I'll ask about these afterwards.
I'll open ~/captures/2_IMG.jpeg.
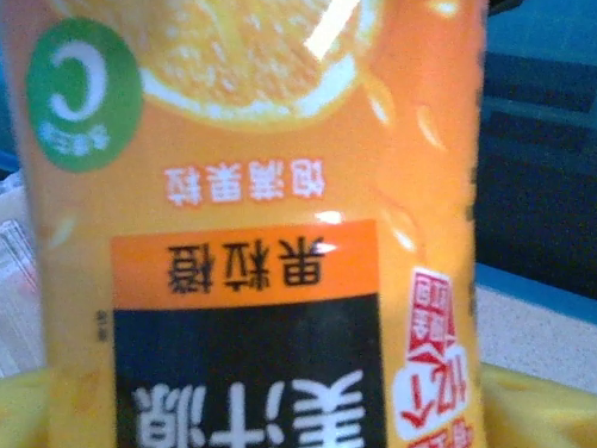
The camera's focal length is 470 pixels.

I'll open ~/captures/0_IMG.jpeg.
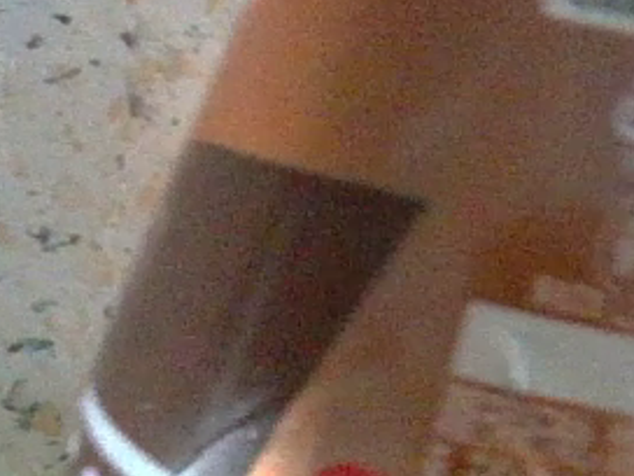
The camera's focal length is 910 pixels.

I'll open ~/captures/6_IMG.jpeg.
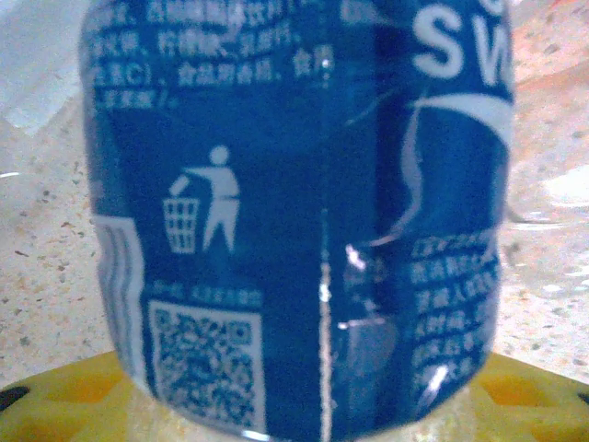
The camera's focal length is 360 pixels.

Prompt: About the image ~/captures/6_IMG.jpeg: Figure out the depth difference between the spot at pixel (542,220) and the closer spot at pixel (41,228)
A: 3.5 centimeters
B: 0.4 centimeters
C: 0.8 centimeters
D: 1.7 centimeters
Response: A

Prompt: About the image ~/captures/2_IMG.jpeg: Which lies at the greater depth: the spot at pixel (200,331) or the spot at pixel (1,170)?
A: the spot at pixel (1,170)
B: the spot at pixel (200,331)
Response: A

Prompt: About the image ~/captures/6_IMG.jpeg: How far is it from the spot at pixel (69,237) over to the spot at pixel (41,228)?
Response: 0.8 centimeters

